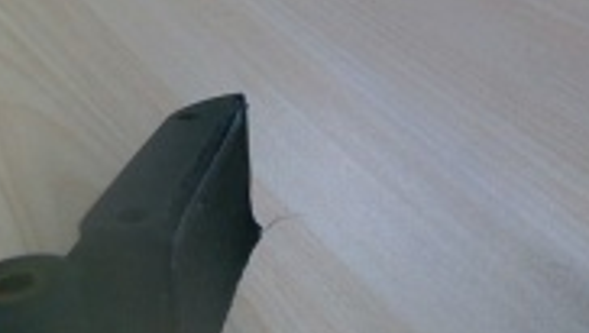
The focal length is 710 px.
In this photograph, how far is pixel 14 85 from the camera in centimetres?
22.0

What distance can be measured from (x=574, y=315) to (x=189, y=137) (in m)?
0.082

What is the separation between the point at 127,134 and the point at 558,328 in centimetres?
11.9

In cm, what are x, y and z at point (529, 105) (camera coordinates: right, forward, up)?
(5.4, 15.7, 1.4)

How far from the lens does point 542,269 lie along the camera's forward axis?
136mm

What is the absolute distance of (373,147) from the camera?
0.542ft

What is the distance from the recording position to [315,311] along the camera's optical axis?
0.149 metres

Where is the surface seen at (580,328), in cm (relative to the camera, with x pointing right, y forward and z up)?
(5.3, 12.8, -3.0)

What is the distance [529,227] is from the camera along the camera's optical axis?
142 millimetres

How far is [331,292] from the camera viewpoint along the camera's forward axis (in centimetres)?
15.0

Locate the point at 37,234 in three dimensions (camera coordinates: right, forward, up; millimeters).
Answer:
(-62, 185, -16)

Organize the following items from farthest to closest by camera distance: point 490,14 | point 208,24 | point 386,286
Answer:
point 208,24
point 490,14
point 386,286

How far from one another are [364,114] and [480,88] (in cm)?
2.9

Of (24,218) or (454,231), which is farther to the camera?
(24,218)

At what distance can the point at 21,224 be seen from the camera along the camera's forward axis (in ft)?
0.619

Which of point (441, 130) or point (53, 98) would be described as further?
point (53, 98)

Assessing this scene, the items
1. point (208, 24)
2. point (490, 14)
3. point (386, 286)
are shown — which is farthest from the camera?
point (208, 24)

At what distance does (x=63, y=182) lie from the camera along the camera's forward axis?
7.54 inches

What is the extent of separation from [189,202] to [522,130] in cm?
10.0

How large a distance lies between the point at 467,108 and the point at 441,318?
0.051 m

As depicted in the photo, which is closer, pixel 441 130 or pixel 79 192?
pixel 441 130

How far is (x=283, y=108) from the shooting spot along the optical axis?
0.594 feet
